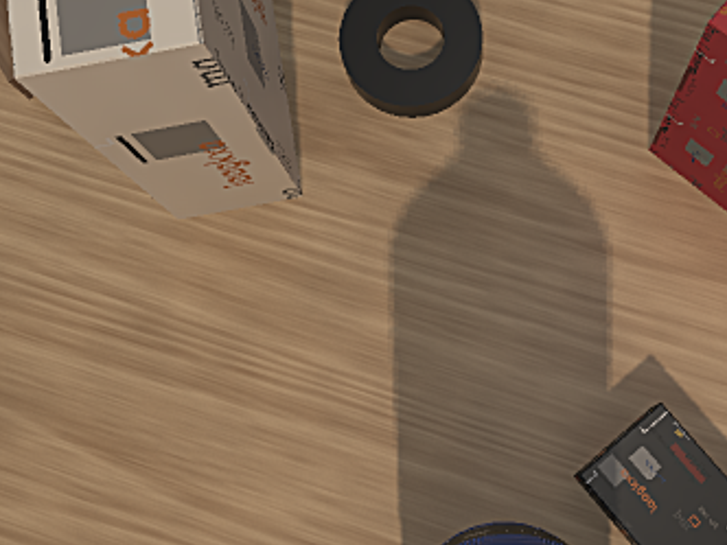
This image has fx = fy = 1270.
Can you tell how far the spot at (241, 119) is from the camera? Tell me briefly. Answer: Approximately 46.9 cm.
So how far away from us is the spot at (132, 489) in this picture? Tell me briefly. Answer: Looks like 58.5 cm.
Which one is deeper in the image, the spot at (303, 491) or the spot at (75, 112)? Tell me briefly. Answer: That's the spot at (303, 491).
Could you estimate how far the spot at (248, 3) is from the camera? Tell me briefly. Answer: That's 52.0 cm.
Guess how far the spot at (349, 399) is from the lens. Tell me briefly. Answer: Approximately 58.2 cm.
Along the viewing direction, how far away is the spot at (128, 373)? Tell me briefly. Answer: It's roughly 59.4 cm from the lens.
